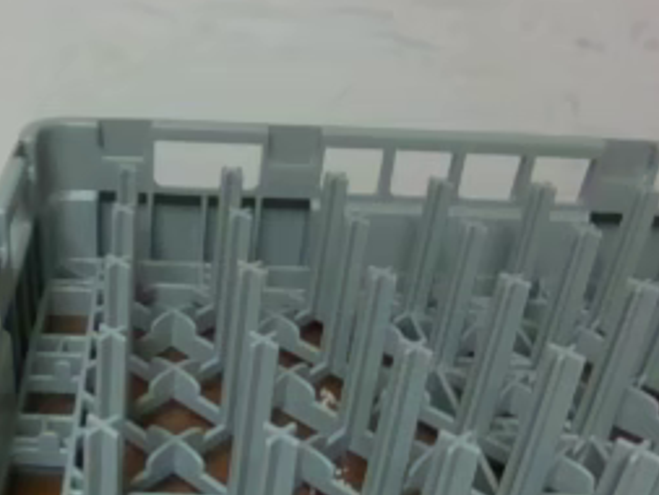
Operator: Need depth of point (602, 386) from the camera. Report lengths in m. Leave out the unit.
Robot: 0.407
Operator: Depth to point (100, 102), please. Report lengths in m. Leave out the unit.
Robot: 0.570
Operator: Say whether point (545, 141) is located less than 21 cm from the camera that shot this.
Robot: No.
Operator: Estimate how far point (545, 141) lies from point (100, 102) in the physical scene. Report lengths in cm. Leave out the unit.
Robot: 28.2
